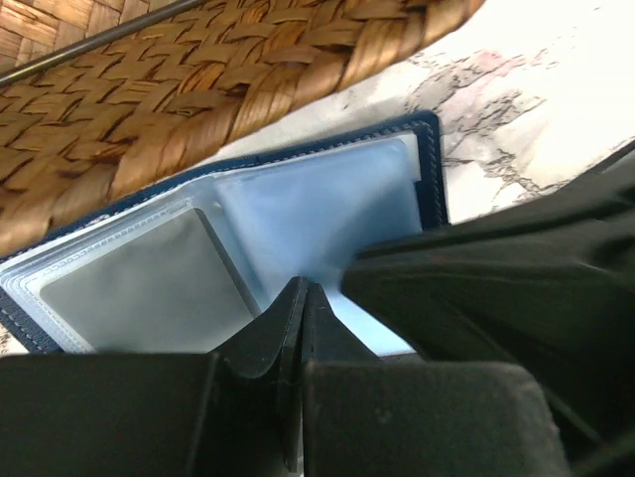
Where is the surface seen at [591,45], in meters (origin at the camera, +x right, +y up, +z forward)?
(0.122, 0.089, 0.173)

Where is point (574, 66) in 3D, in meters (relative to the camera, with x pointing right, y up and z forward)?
(0.116, 0.081, 0.175)

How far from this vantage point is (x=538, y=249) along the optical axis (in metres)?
0.084

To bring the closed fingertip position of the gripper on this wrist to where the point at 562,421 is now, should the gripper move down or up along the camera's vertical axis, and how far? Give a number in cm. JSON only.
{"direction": "down", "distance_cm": 2.4}

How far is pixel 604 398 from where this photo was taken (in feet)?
0.275

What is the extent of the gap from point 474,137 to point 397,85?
49mm

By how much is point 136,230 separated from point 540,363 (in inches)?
4.79

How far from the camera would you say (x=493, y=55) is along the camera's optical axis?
0.511 ft

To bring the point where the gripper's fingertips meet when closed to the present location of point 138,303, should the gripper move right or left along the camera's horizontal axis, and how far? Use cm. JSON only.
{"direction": "left", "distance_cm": 5.6}

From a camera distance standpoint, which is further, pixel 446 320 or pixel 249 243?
pixel 249 243

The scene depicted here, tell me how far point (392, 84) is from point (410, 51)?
9.0 centimetres

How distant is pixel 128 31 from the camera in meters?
0.104

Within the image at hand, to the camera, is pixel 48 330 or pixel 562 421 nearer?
pixel 562 421

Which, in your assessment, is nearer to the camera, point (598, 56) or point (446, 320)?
point (446, 320)

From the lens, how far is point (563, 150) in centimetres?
19.8

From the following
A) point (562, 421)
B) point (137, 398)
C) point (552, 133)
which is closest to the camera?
point (137, 398)

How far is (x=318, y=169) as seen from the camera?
0.463 ft

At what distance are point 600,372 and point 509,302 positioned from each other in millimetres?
23

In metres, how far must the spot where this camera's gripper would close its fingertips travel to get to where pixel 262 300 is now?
0.017

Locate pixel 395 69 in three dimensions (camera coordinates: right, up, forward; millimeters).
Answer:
(28, 64, 143)

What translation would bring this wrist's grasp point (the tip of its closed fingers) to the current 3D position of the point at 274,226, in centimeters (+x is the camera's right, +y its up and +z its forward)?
(-1.0, 2.5, -0.6)

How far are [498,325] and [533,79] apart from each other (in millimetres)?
128

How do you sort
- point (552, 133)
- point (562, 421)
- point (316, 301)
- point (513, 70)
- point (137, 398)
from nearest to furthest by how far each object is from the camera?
1. point (137, 398)
2. point (562, 421)
3. point (316, 301)
4. point (513, 70)
5. point (552, 133)

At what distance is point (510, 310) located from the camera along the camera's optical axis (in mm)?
91

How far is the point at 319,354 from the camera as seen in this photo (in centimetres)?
8.0

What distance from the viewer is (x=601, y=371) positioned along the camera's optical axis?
0.083 meters

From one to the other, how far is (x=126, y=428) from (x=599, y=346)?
9.0cm
